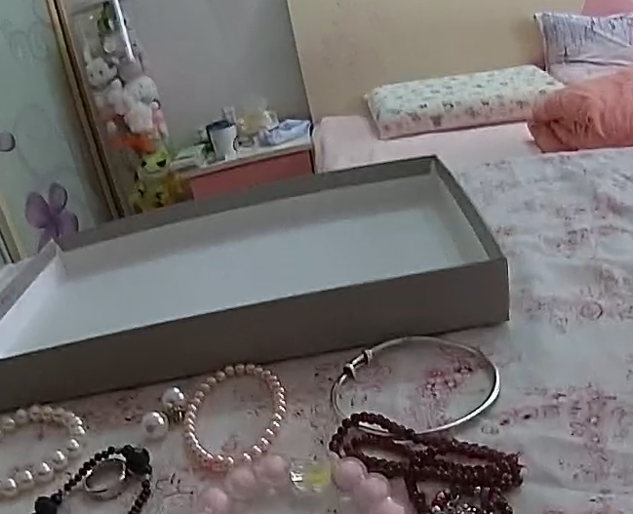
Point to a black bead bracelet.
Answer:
[90,507]

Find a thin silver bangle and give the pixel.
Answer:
(421, 376)

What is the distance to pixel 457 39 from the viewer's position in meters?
2.183

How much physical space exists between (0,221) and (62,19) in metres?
1.035

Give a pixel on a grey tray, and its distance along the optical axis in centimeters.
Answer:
[216,341], 28.8 centimeters

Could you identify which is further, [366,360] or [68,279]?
[68,279]

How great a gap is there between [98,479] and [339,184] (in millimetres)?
299

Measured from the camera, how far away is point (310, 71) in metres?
2.241

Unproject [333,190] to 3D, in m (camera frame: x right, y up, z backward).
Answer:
(0.013, 0.052, -0.471)

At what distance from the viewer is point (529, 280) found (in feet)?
1.037

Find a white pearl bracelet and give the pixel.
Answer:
[29,462]

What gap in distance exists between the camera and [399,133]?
6.202 ft

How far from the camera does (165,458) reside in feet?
0.803

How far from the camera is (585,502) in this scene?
0.568 ft

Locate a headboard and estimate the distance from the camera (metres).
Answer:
(441,24), 2.166 metres

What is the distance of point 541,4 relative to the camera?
2.115 m

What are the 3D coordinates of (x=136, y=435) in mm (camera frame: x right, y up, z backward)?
(-86, -81, -264)

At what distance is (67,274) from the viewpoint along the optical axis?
48.6 cm

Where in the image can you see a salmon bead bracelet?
(235, 427)

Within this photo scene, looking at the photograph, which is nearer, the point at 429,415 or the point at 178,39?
the point at 429,415

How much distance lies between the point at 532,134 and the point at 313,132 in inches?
33.52

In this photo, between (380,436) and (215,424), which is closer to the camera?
(380,436)

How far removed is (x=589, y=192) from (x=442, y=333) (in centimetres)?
22.0
